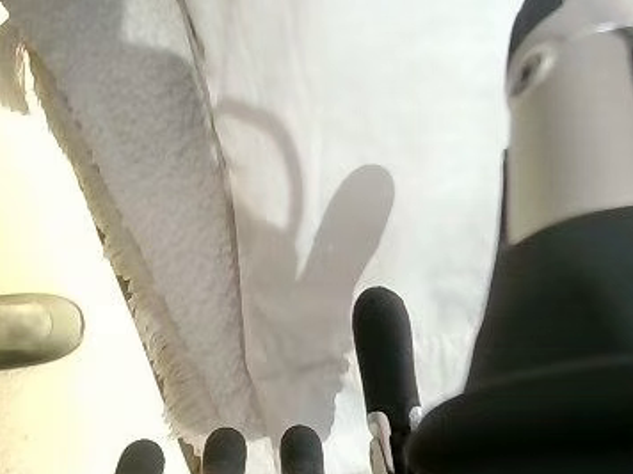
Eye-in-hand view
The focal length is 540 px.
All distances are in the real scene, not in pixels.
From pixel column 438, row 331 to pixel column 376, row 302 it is 0.09 m.
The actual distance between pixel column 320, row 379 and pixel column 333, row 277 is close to 0.04 m.
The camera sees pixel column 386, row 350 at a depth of 0.11 m.
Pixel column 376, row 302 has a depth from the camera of 0.12 m.
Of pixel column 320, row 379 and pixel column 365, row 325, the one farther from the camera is pixel column 320, row 379.
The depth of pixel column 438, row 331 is 0.20 m.
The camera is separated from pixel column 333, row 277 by 0.21 m.
